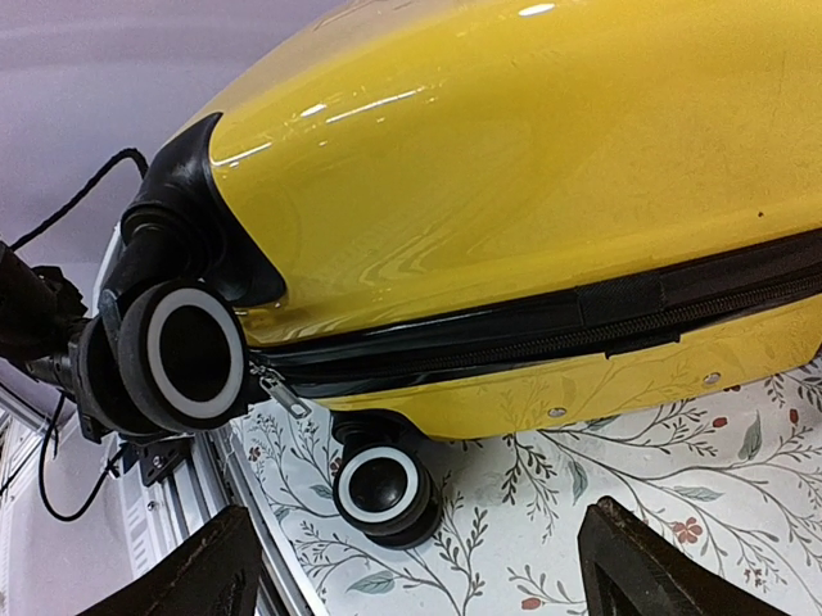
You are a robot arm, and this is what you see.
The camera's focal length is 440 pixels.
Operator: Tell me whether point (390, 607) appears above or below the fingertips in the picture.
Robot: Point (390, 607) appears below the fingertips in the picture.
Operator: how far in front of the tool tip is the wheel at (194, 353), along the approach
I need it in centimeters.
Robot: The wheel at (194, 353) is 5.5 centimeters ahead.
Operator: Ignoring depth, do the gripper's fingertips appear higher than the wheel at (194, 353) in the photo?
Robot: No.
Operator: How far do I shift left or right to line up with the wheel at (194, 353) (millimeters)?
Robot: 76 millimeters to the left, roughly.
